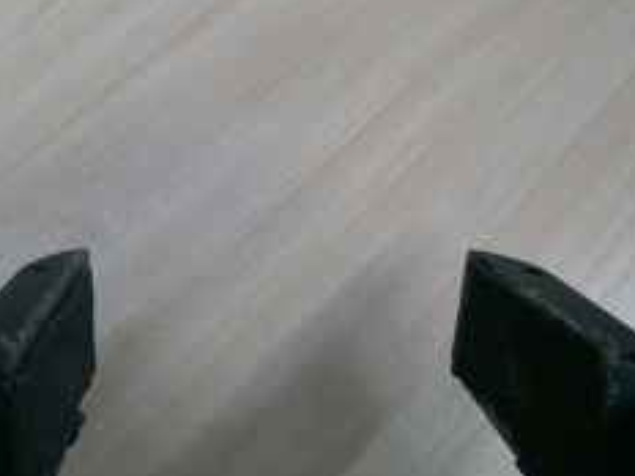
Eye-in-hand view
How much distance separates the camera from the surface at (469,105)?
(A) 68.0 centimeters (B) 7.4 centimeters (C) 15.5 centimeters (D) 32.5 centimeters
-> C
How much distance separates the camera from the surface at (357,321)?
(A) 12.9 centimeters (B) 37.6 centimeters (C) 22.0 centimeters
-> A
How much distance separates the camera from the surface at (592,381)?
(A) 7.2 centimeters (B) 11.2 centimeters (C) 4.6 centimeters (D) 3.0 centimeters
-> A
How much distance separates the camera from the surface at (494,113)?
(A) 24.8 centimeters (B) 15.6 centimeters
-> B
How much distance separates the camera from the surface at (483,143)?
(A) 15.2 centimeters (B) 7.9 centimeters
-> A
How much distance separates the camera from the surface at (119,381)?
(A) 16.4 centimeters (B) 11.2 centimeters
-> B
